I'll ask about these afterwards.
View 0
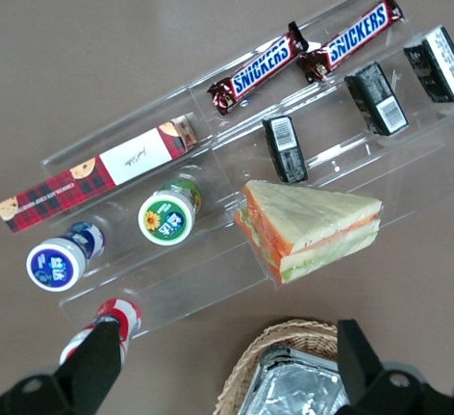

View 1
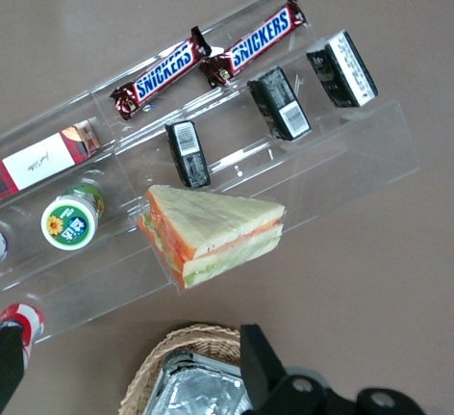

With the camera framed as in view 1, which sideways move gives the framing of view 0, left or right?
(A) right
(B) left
B
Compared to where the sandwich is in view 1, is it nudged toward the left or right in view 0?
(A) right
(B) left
A
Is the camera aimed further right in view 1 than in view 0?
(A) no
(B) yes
B
